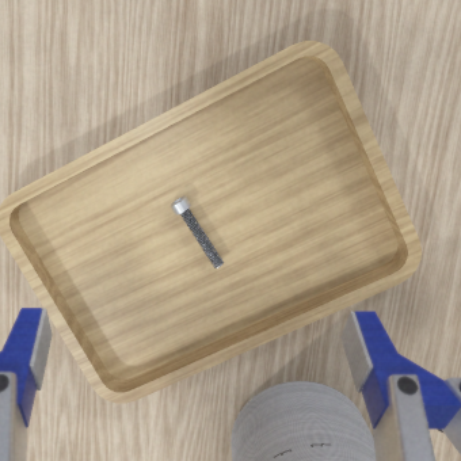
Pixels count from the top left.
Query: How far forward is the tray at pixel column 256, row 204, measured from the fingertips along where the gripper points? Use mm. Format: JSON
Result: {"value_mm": 107}
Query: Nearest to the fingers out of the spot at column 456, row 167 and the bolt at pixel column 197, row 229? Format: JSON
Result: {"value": "bolt at pixel column 197, row 229"}
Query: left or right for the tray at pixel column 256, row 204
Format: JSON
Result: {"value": "right"}
